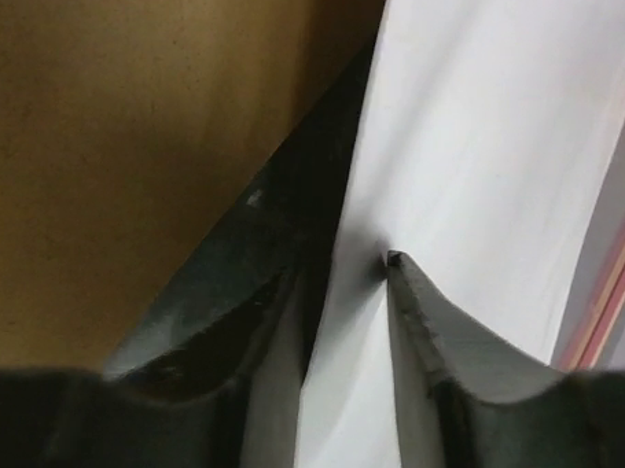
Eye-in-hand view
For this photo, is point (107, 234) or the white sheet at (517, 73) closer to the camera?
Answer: Point (107, 234)
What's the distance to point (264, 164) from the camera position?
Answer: 14.3 centimetres
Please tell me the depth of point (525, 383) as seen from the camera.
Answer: 6.8 centimetres
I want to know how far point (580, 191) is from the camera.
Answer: 33.5 centimetres
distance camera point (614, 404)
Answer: 3.2 centimetres
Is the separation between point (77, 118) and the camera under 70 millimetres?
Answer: No
